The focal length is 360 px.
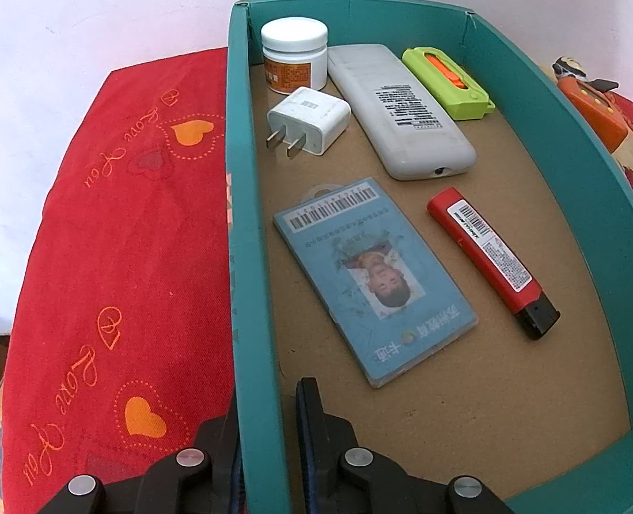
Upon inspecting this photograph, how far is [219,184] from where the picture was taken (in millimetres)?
183

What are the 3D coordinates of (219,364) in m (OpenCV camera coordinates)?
(-0.039, 0.043, 0.133)

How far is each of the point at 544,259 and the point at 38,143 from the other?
1.626 ft

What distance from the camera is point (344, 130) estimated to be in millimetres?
204

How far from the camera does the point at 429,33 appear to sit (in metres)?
0.23

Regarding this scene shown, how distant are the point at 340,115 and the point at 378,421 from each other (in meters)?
0.16

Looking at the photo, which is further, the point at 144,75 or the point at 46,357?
the point at 144,75

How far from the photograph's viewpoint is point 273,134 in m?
0.19

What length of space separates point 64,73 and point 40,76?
0.03 metres

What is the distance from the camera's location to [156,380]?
129 mm

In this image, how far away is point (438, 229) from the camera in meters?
0.17

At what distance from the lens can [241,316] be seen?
0.288 ft

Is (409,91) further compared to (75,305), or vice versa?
(409,91)

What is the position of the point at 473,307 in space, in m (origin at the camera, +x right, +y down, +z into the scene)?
(0.072, 0.020, 0.149)

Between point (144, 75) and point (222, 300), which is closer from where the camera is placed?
point (222, 300)

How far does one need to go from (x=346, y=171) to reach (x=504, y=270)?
0.312 feet

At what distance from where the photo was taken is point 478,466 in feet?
0.37

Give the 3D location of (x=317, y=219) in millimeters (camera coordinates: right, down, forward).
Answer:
(0, -17, 163)

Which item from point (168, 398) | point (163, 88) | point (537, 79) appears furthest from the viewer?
point (163, 88)

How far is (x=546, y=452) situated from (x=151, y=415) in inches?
6.89

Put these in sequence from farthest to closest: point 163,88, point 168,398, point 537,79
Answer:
point 163,88
point 537,79
point 168,398

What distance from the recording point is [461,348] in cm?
13.8

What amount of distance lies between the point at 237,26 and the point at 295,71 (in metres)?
0.05
